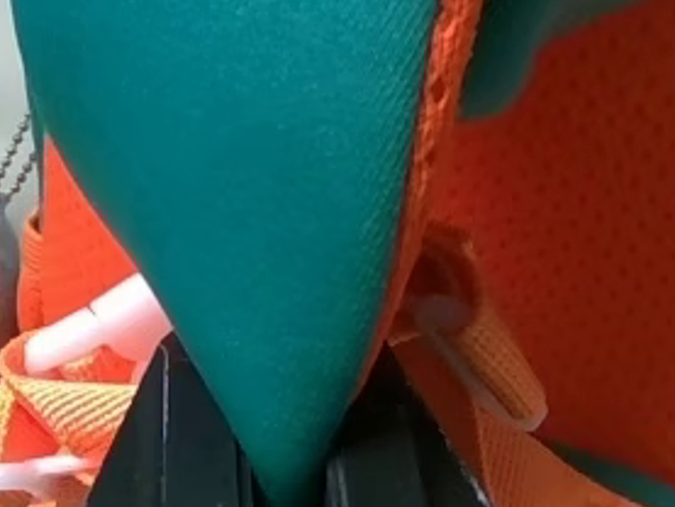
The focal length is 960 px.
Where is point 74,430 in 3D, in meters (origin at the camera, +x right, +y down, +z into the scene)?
(-0.035, 0.024, 0.124)

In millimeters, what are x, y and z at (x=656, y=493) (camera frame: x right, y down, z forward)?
(55, 42, 176)

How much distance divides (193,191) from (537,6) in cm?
3.3

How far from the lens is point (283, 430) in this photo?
3.59 inches

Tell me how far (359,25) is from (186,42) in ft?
0.052

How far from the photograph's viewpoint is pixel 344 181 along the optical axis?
8.0cm

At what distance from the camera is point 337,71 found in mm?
77

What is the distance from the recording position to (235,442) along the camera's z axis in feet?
0.302

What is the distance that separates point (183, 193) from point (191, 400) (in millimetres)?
22

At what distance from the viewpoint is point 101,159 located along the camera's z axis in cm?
9.1

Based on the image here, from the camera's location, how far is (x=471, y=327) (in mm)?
122

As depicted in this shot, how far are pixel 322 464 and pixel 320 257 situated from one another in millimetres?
23

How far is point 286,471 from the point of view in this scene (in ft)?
0.306

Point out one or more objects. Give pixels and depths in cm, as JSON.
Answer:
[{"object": "teal shoulder strap", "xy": [252, 20], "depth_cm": 7.9}]

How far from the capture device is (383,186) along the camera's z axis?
0.258 feet
